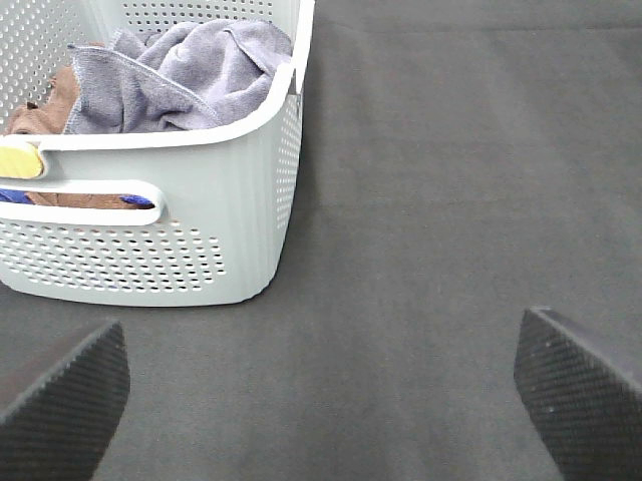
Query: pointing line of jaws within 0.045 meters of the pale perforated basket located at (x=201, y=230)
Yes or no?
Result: No
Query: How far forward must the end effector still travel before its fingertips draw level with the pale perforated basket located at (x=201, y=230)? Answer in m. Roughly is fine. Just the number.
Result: 0.19
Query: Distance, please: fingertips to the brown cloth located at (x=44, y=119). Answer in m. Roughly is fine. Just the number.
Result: 0.43
